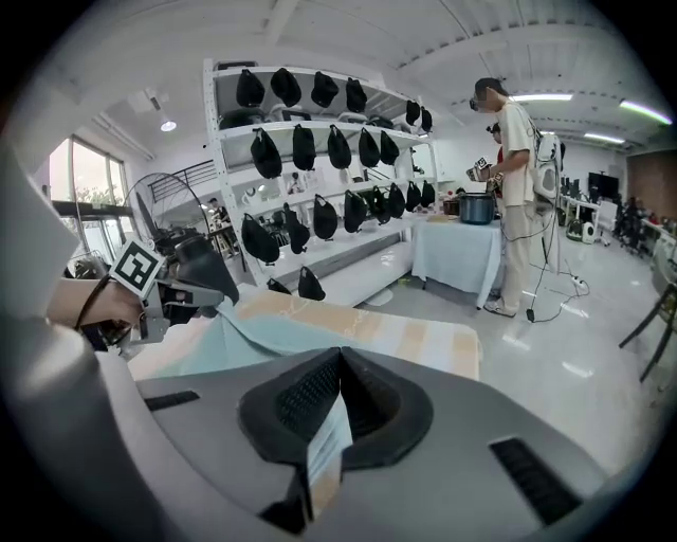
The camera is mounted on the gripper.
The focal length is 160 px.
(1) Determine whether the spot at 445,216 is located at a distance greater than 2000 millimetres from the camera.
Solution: no
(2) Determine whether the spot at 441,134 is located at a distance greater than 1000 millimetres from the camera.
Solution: yes
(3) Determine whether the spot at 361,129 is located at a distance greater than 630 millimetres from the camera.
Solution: yes
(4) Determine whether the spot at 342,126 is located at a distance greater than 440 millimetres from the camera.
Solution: yes
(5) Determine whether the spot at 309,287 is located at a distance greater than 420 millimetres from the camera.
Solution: yes
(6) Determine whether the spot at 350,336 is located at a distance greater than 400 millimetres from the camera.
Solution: no
